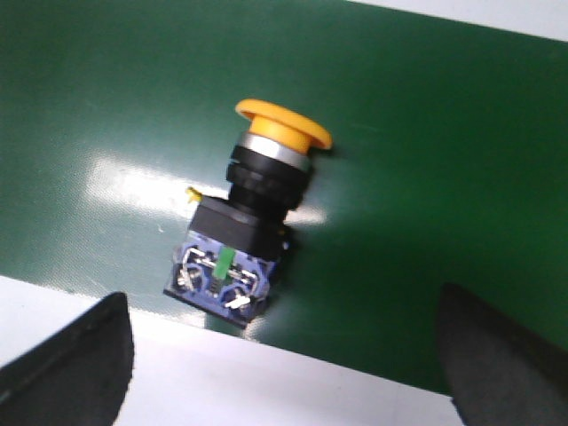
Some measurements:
> Looking at this frame, how far are the fingertips from the industrial push button at (253,214)? No need to be exact. Don't use digits.
Five centimetres.
